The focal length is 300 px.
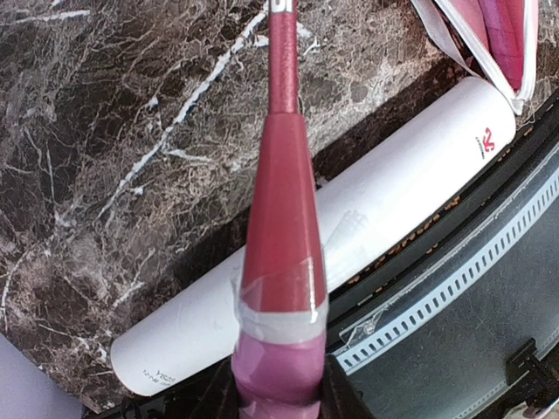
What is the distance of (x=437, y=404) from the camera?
370 millimetres

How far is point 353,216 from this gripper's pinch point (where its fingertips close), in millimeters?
117

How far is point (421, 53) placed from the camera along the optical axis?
0.212 metres

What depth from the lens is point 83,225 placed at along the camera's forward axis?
0.229 m

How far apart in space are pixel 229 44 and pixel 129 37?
8.0 centimetres

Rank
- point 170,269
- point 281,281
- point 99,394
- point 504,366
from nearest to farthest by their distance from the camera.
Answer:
point 281,281 → point 170,269 → point 99,394 → point 504,366

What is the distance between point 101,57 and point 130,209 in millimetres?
128

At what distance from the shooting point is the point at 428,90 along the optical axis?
0.222 m

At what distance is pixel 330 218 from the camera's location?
190 mm

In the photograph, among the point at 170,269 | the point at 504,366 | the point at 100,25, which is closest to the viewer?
the point at 100,25

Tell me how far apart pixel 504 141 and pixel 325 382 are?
8.43 inches

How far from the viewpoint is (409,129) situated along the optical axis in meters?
0.195

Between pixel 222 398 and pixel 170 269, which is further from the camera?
pixel 170 269

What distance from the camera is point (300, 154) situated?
0.065 metres

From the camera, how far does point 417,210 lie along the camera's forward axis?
187 mm

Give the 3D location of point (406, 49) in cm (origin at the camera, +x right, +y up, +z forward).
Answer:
(11.3, 13.5, 21.0)

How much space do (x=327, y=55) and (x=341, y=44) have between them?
0.051ft

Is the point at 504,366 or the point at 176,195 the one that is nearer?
the point at 176,195

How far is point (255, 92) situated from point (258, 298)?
181 mm

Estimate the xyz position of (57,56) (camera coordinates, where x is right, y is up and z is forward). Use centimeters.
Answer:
(-17.9, 12.8, 18.2)

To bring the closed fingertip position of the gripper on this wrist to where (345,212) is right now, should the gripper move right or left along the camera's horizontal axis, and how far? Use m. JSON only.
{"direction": "right", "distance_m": 0.044}

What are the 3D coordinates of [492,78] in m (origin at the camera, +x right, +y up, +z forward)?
(0.163, 0.098, 0.166)

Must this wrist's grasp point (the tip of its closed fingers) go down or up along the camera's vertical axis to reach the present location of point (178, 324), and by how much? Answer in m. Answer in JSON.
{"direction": "down", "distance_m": 0.031}

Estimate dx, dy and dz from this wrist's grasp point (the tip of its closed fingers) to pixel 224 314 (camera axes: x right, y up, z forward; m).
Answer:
(-0.035, -0.018, 0.106)

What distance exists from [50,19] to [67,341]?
0.333m

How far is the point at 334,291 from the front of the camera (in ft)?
0.906

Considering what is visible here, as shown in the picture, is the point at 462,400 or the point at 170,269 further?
the point at 462,400
